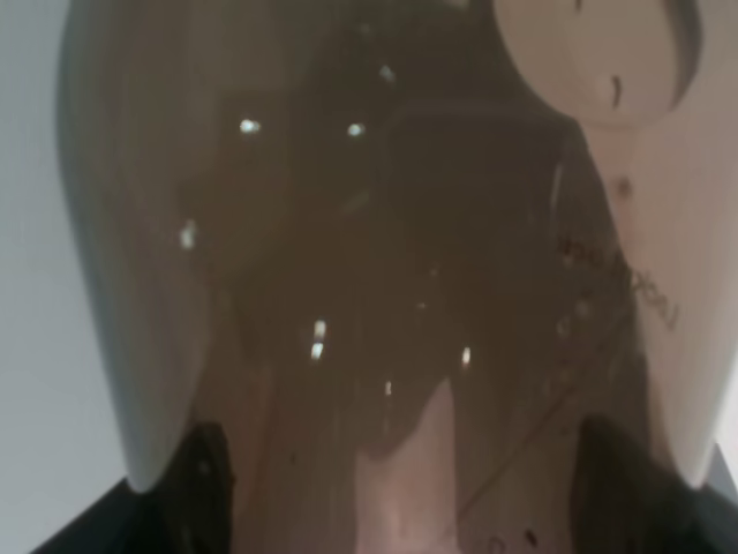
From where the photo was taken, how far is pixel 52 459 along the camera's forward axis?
0.843 ft

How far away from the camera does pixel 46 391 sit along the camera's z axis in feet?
0.843

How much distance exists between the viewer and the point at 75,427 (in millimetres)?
257

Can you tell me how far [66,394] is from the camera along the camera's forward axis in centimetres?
25.7

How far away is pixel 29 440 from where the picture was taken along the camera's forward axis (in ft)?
0.846

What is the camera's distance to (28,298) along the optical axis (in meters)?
0.256
